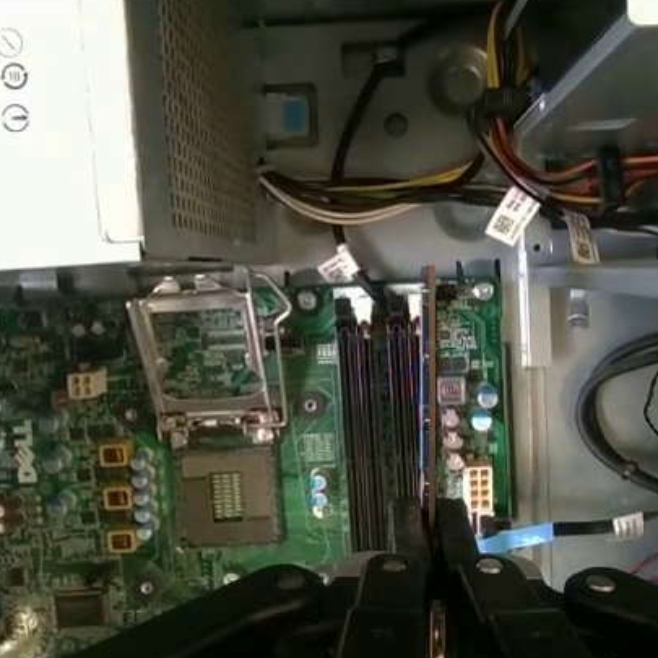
distance the green motherboard at column 60, row 460 and the CPU socket at column 220, row 493 -> 6.8 centimetres.
How about the CPU socket at column 220, row 493, does it exceed 5.8 centimetres across? Yes or no? -> No.
Distance of the CPU socket at column 220, row 493 from the lens? -> 26.9 centimetres.
